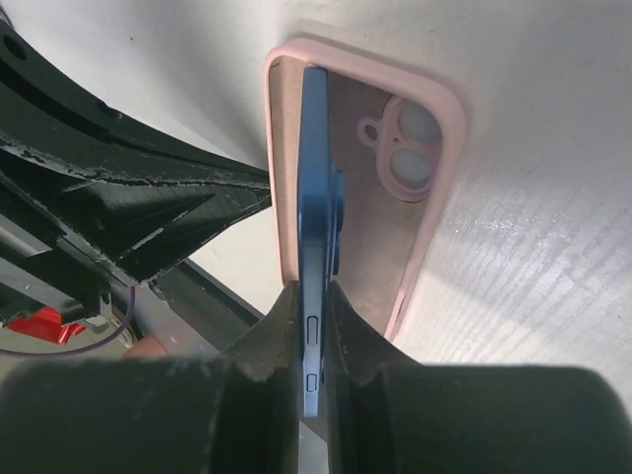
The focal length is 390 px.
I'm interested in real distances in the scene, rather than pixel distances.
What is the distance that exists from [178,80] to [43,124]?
10.2 cm

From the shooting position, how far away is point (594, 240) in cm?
11.3

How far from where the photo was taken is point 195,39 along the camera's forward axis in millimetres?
174

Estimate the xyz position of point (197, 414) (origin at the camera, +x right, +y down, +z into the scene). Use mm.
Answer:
(-10, 14, 31)

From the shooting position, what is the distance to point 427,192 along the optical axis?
0.14m

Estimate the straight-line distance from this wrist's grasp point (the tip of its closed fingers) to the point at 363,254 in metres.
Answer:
0.05

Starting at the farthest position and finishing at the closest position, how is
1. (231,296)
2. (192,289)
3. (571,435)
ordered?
(192,289) > (231,296) > (571,435)

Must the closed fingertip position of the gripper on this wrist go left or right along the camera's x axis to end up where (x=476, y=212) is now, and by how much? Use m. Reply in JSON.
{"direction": "right", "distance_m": 0.057}

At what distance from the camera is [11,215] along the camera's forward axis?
115mm

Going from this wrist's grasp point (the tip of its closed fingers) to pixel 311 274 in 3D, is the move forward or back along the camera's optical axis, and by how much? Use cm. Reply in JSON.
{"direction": "back", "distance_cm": 5.2}

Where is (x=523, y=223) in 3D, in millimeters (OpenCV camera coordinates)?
(67, -6, 124)

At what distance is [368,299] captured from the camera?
0.21 metres

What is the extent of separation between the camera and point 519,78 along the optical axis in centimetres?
10.1

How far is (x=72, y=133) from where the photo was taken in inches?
4.77

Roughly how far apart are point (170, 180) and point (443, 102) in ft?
0.33

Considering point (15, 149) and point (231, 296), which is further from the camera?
point (231, 296)

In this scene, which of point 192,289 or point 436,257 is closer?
point 436,257

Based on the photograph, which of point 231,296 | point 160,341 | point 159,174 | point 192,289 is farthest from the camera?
point 160,341

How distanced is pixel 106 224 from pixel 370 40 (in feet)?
0.38

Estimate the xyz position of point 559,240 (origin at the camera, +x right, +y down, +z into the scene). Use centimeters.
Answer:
(7.6, -0.1, 12.0)

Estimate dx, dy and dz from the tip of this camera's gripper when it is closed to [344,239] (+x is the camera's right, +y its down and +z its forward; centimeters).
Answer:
(1.5, -1.9, 3.9)

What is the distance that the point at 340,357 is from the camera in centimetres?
7.6

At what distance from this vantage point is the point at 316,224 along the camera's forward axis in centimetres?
8.7

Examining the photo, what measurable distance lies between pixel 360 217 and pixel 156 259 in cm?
9.6

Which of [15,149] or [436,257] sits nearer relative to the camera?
[15,149]

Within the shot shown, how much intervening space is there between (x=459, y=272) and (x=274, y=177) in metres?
0.09
